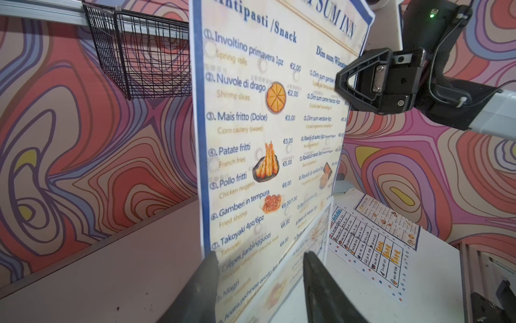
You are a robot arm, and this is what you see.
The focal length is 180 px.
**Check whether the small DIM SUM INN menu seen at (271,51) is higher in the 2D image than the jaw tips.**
yes

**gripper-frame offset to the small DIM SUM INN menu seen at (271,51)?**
0.8 centimetres to the right; 9.3 centimetres up; 6.7 centimetres forward

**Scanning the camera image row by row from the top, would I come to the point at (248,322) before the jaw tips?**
no

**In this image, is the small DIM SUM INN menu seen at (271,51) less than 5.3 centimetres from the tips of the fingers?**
no

